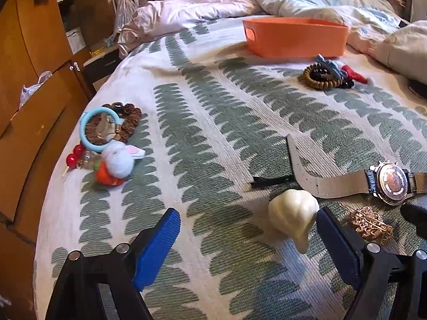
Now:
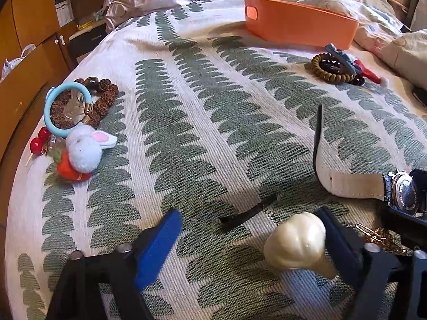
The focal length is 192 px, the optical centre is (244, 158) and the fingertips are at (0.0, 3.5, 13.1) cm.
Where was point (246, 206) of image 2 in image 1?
[248, 193]
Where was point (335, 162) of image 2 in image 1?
[320, 154]
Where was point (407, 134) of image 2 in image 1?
[393, 125]
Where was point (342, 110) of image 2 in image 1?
[328, 112]
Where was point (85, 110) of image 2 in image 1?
[115, 129]
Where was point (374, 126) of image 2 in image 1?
[358, 122]
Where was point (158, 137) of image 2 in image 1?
[179, 148]
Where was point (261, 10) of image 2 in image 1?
[257, 31]
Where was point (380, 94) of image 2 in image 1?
[368, 93]
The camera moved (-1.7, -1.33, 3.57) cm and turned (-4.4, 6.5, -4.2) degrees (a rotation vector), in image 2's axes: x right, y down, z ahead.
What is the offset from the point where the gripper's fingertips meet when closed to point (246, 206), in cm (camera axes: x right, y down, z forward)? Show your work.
Same point in image 1: (248, 193)
Lens distortion: small
Without the rotation = (248, 193) rotated by (4.4, -6.5, 4.2) degrees = (224, 177)
Shift in y = 177 − 206 = -29 px
Pixels from centre = 177 − 158 = 19 px
Depth = (focal length × move down − pixels from centre × move ahead) / shift = (192 × (-1.33) − 19 × 3.57) / (-29) = (-255.36 − 67.83) / (-29) = -323.19 / (-29) = 11.1 cm
Right of the camera = (x − centre x) × depth / focal length = (246 − 244) × 11.1 / 192 = 0.1 cm
Down from the camera = (y − centre y) × depth / focal length = (206 − 158) × 11.1 / 192 = 2.8 cm
Offset = (right, down, depth) − fingertips = (0.1, 2.8, 11.1) − (0.0, 3.5, 13.1) = (0.1, -0.7, -2.0) cm
Between the fingers? maybe
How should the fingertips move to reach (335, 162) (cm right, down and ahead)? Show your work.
Same point in image 1: (320, 154)
Lens distortion: too large to triangulate
Depth ≈ 12.4 cm
Right of the camera ≈ 6.4 cm
Down from the camera ≈ 0.3 cm
Offset = (right, down, depth) − fingertips = (6.4, 0.3, 12.4) − (0.0, 3.5, 13.1) = (6.4, -3.2, -0.7) cm
Between the fingers? no
